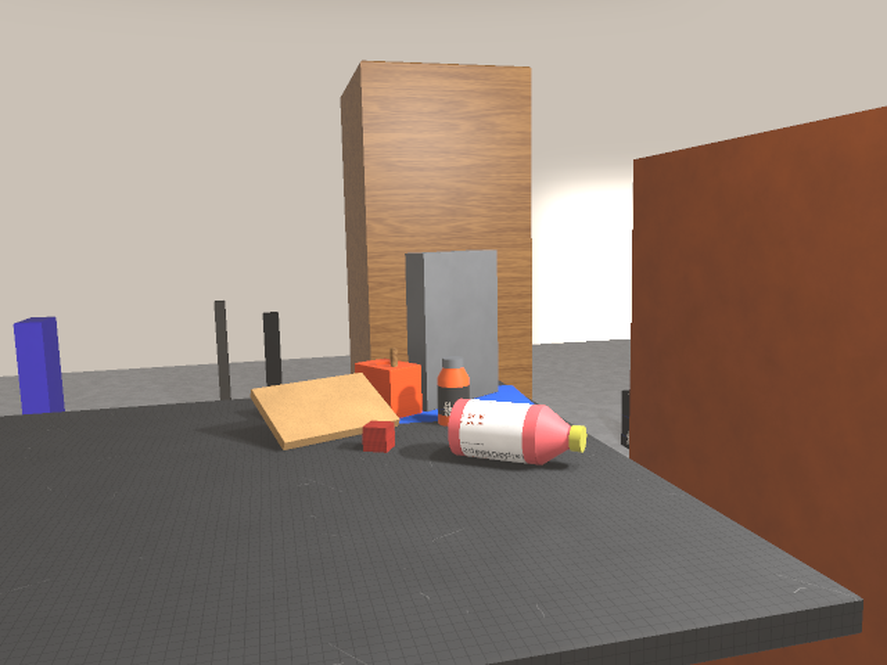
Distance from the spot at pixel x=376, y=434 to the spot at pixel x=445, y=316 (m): 0.277
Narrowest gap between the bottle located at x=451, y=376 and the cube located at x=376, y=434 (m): 0.110
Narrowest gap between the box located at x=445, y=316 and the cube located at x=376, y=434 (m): 0.175
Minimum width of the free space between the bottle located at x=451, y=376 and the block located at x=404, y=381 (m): 0.053
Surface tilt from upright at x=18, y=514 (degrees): 90
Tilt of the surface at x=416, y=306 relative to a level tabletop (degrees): 90
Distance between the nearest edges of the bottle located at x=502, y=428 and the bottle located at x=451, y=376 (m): 0.096
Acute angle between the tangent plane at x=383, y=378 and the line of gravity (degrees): 0
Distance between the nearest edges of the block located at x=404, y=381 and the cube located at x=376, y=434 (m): 0.120
